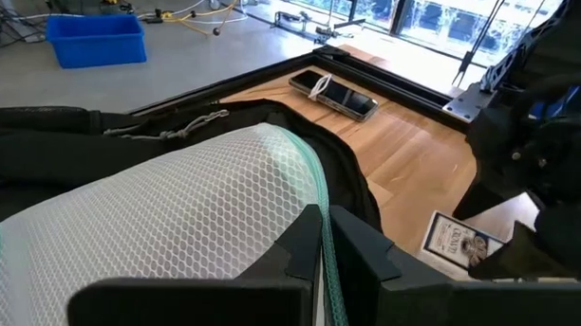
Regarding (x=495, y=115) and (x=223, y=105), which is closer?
(x=495, y=115)

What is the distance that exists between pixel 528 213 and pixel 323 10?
134.97 inches

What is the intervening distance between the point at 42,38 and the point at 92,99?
1.120 metres

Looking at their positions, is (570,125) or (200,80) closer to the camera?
(570,125)

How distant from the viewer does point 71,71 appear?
2.025 metres

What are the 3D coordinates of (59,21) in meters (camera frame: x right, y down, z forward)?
(-1.645, -1.010, 2.174)

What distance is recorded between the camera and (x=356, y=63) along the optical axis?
2.151 ft

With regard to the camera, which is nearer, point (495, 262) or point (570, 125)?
point (570, 125)

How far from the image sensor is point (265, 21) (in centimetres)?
328.9

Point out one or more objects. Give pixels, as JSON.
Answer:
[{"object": "mesh pouch", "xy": [172, 204]}]

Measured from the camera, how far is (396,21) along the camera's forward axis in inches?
120.56

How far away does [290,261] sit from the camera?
66 mm

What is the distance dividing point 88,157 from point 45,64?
2376 millimetres

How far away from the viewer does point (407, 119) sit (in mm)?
536

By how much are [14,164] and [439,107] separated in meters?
0.586

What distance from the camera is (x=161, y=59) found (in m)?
2.313

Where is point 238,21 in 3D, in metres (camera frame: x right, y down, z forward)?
(-0.533, -1.462, 3.179)

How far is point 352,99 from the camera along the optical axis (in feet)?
1.762
